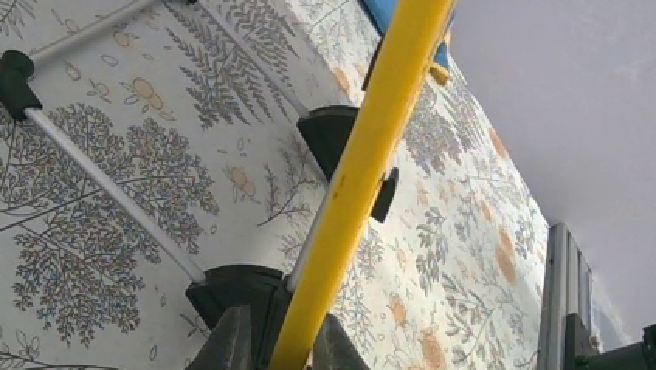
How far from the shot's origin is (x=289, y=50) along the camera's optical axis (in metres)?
0.44

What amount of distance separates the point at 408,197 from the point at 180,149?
235mm

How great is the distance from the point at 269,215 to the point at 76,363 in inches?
5.59

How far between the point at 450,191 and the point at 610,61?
0.34 metres

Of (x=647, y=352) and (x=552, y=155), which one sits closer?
(x=647, y=352)

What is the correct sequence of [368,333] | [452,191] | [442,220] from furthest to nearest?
[452,191]
[442,220]
[368,333]

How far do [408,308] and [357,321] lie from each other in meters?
0.07

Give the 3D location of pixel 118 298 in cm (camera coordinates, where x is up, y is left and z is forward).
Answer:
(-4.0, 7.4, 22.8)

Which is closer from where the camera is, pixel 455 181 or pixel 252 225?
pixel 252 225

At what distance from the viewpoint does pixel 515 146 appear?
860 mm

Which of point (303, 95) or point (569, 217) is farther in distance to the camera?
point (569, 217)

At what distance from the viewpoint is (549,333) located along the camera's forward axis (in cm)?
61.5

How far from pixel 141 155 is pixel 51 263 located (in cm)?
7.3

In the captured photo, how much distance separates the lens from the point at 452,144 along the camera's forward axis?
64.2 cm

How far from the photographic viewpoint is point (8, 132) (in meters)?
0.22

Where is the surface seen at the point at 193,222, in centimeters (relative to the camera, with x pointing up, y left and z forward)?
(-1.6, 5.7, 28.0)

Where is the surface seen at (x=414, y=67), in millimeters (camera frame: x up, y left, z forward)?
(17, -13, 101)

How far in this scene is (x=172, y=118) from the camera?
30.1 cm

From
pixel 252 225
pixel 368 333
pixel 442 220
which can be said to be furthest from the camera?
pixel 442 220

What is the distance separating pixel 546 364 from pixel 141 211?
0.44 metres

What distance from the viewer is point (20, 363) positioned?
0.19 m

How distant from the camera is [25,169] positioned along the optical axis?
0.22 metres

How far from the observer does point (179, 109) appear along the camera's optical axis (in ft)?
1.01
